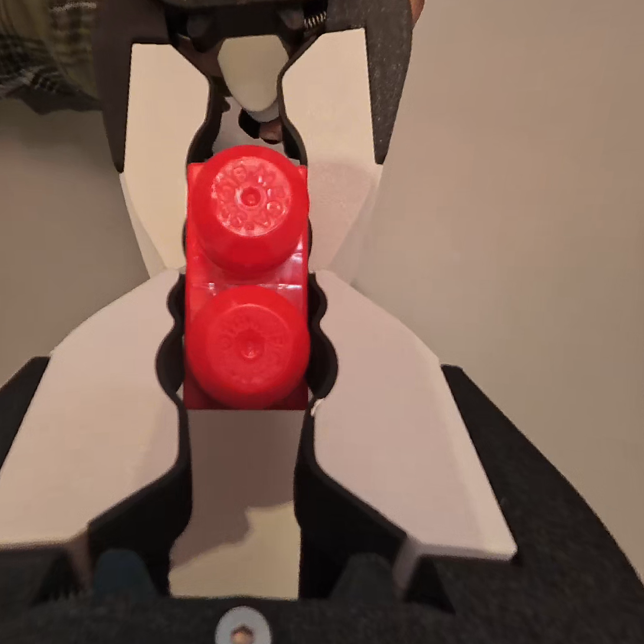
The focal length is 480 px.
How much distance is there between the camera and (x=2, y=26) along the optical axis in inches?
9.93

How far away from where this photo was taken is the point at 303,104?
147 millimetres

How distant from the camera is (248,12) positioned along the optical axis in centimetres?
14.4

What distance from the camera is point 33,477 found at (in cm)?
6.4

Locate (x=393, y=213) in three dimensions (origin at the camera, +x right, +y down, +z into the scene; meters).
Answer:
(0.044, -0.076, 0.339)

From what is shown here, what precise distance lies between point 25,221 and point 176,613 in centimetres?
36.9

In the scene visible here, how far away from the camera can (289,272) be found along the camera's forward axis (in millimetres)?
115

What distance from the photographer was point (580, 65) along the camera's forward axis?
13.82 inches

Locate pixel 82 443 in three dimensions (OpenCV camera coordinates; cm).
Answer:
(-3.8, 1.9, 7.0)

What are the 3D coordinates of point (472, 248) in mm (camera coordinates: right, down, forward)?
(95, -50, 338)

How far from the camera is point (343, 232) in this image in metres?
0.151

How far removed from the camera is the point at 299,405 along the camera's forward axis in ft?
0.399

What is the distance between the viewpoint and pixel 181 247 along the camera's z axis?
5.84 inches
